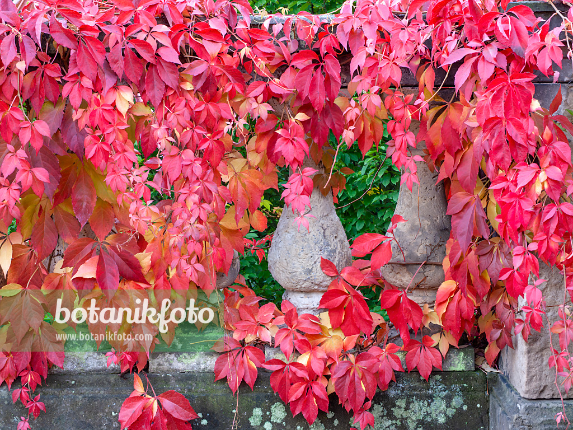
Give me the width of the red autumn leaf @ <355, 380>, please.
0.12 meters or so.
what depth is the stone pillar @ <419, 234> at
About 1.98 meters.
